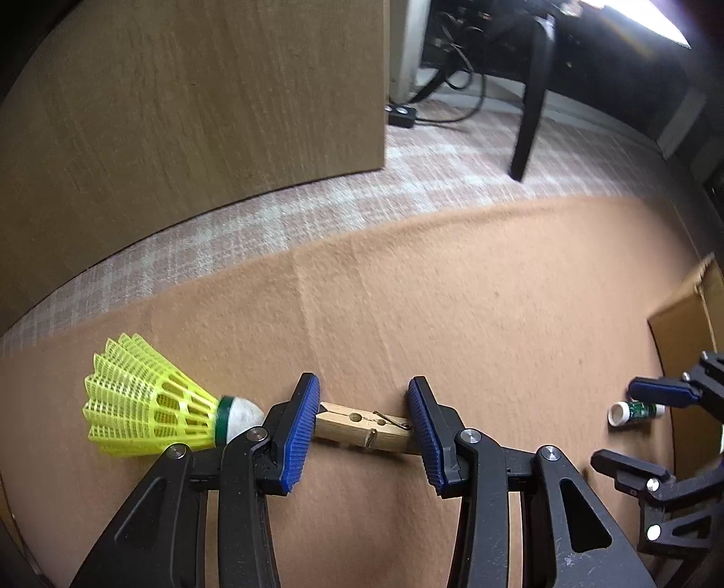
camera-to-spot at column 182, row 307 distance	139 mm
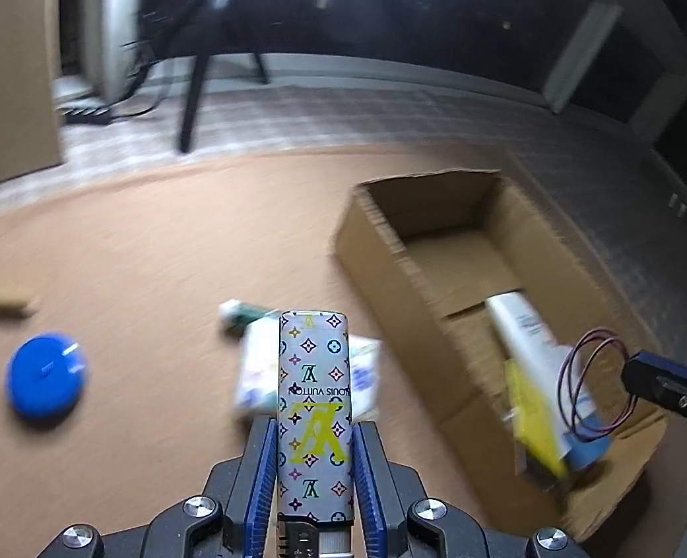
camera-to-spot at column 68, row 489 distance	155 mm
